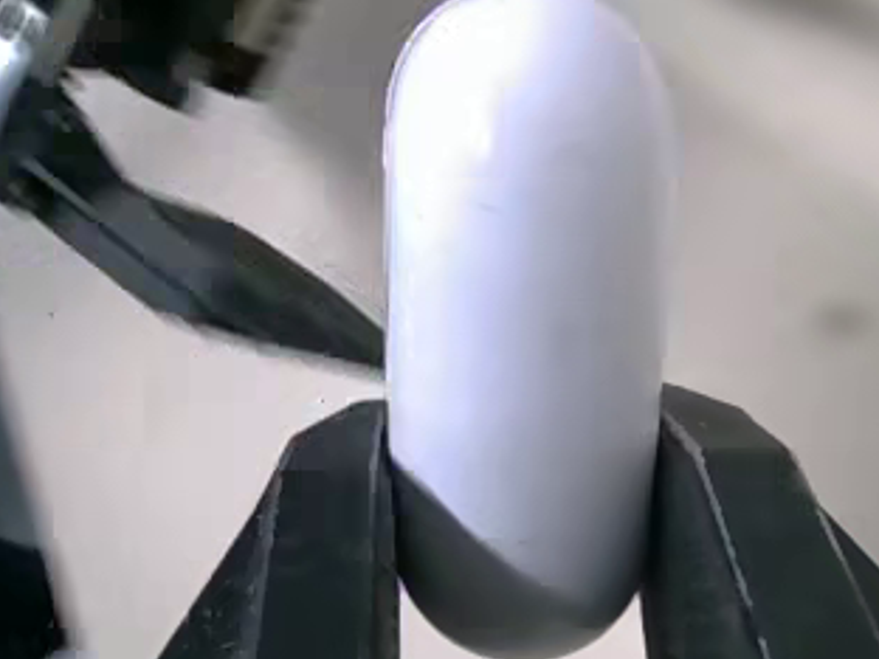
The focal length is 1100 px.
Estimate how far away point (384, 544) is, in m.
0.072
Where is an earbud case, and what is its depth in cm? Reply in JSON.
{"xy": [528, 229], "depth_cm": 7.5}
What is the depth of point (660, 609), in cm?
8.2
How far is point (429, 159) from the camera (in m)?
0.078
